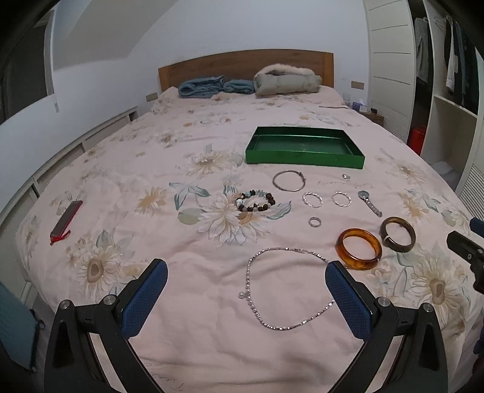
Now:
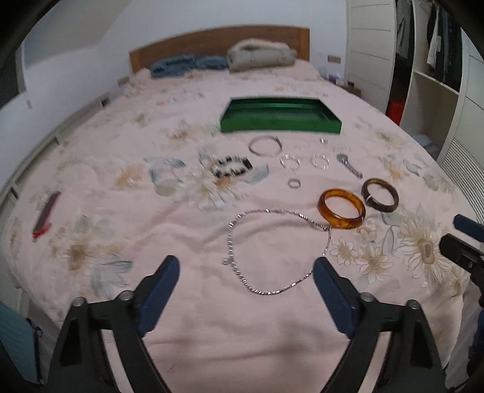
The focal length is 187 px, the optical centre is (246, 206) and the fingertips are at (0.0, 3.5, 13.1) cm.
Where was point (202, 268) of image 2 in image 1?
[219, 299]
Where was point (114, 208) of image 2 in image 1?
[136, 229]
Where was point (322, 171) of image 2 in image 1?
[343, 209]
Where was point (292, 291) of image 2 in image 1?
[303, 329]
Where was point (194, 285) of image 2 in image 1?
[209, 315]
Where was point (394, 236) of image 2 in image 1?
[407, 277]
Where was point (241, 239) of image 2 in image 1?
[258, 275]
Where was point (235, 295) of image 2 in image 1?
[248, 327]
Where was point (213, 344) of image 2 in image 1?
[222, 369]
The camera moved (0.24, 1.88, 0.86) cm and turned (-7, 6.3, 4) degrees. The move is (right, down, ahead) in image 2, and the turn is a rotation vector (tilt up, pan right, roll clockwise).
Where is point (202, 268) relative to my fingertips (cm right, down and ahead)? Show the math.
Same point in image 1: (219, 299)
Lens distortion: too large to triangulate
Depth by eye ≈ 20.4 cm
Right of the camera ≈ -5.1 cm
Down from the camera ≈ 7.3 cm
From the fingertips = (right, down, depth) - fingertips = (-5.1, 7.3, 20.4) - (0.0, 3.5, 13.1) = (-5.1, 3.8, 7.3) cm
Between the fingers? no
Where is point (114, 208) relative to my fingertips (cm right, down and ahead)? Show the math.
Same point in image 1: (136, 229)
Lens distortion: too large to triangulate
Depth by eye ≈ 26.6 cm
Right of the camera ≈ -23.0 cm
Down from the camera ≈ 0.5 cm
From the fingertips = (right, down, depth) - fingertips = (-23.0, 0.5, 26.6) - (0.0, 3.5, 13.1) = (-23.0, -3.0, 13.5) cm
Between the fingers? no
